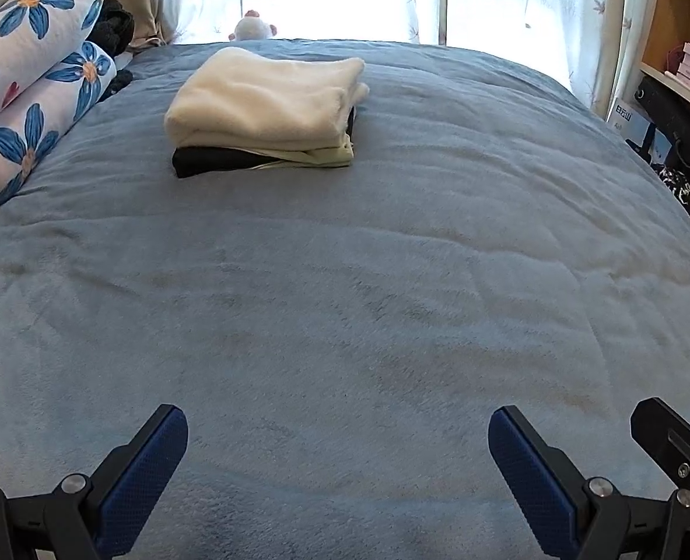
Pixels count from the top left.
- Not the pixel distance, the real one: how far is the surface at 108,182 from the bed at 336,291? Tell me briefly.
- About 42.8 cm apart.
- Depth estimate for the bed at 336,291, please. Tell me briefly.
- Close to 31.3 cm.
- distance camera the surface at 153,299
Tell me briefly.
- Depth: 29.7 cm.
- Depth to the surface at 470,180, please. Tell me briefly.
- Close to 47.4 cm.
